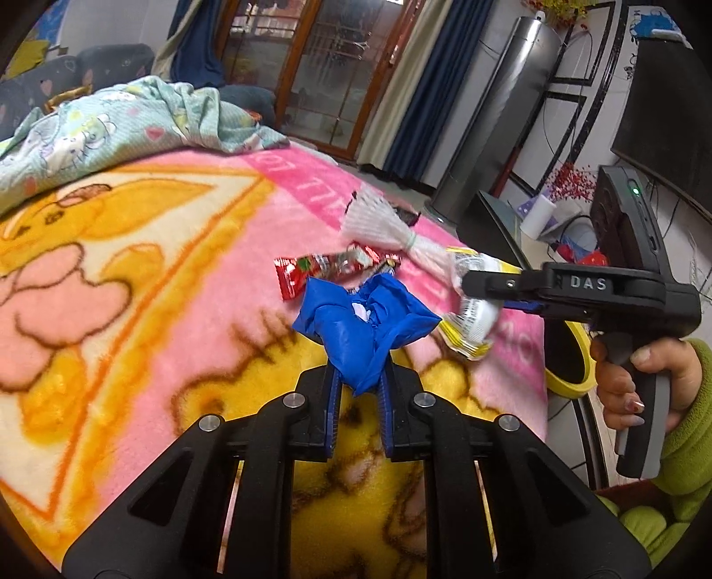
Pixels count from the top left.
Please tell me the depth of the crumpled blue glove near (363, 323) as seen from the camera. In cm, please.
10.8
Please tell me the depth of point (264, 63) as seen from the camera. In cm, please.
178.9
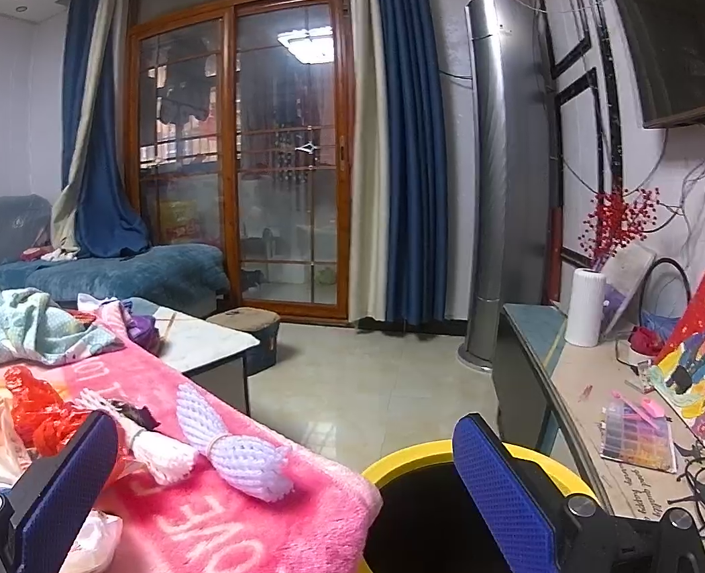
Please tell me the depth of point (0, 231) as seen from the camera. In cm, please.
211.8
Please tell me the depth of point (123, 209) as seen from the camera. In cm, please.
249.3
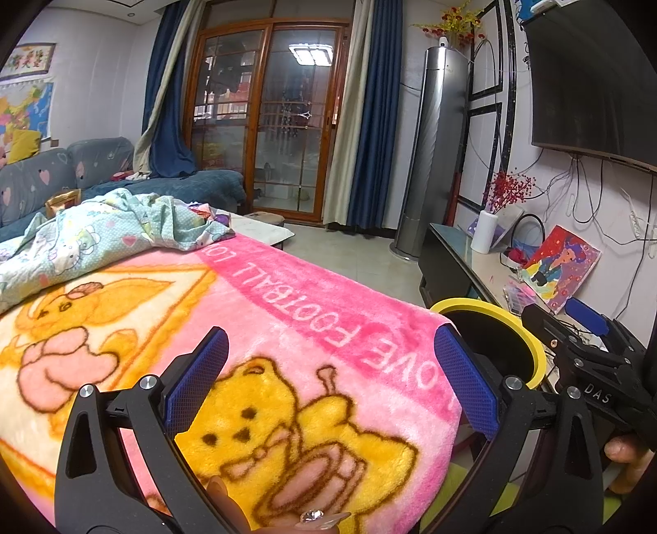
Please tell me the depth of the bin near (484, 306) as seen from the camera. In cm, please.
48.7
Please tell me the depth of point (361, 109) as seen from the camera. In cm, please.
181.1
